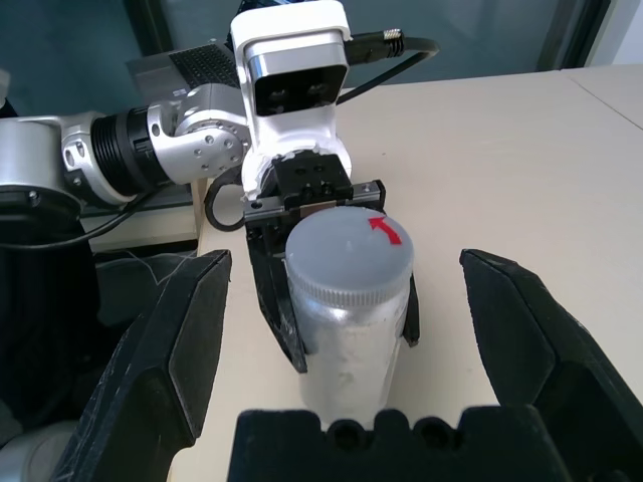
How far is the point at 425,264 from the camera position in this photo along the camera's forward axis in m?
0.389

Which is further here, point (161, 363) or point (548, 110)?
point (548, 110)

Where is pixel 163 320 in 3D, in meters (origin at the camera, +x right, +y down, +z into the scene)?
(-0.032, 0.017, 0.085)

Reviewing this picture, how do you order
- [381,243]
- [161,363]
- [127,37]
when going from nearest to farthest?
1. [161,363]
2. [381,243]
3. [127,37]

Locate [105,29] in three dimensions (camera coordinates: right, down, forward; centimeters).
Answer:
(-63.0, -64.6, 119.5)

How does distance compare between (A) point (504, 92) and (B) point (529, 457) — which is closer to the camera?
(B) point (529, 457)

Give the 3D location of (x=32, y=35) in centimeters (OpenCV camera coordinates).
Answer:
(-85.3, -62.9, 120.0)

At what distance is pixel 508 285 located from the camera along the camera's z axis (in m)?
0.095

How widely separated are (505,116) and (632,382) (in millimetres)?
444

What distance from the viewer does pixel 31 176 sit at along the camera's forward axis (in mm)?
263

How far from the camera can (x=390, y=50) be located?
0.660 feet

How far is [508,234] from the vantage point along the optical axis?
416mm

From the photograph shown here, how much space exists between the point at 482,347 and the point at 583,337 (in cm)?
3.0

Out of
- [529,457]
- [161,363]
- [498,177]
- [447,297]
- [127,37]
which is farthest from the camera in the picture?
[127,37]

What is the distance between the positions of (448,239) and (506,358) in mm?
336

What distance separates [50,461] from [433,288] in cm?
41.5

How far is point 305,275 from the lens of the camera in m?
0.140

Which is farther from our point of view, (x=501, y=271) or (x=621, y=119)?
(x=621, y=119)

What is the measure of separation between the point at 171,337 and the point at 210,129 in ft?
0.685

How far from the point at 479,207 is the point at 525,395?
15.84 inches

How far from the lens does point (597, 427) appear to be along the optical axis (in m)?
0.068

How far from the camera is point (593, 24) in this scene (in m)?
1.389

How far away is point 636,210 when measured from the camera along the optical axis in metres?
0.437
